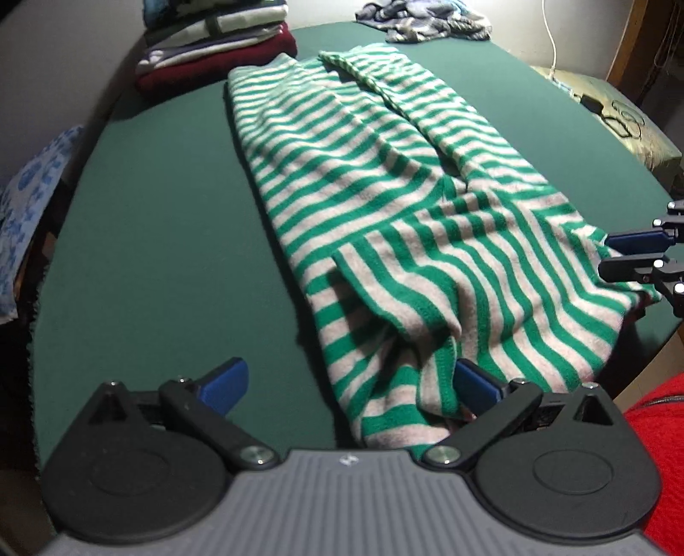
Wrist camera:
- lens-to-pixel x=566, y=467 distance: 4cm
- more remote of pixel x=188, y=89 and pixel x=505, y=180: pixel x=188, y=89
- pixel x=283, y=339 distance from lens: 19cm
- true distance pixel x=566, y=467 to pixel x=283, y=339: 17cm
